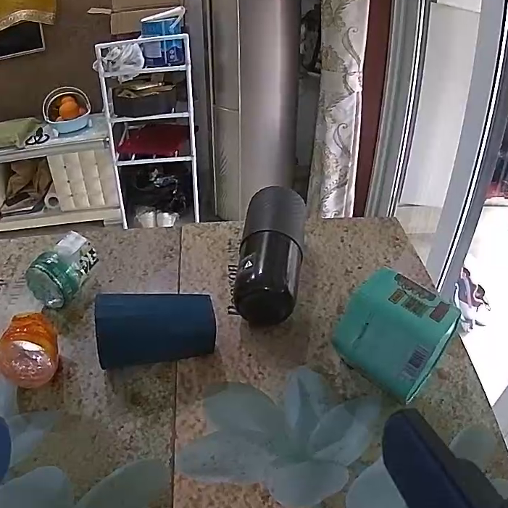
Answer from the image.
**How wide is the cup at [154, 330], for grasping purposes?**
6.9 cm

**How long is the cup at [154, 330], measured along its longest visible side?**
11.6 cm

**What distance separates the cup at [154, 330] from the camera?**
41.7 cm

